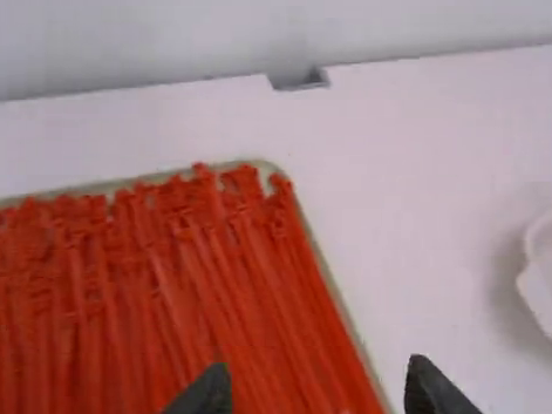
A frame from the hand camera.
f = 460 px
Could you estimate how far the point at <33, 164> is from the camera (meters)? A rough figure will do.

around 0.38 m

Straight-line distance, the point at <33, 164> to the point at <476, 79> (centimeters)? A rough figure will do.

around 48 cm

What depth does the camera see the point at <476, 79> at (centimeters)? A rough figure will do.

around 54 cm

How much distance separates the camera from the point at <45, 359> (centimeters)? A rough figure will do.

around 28 cm

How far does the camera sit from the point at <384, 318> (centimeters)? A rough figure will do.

around 34 cm

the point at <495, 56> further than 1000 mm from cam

nope

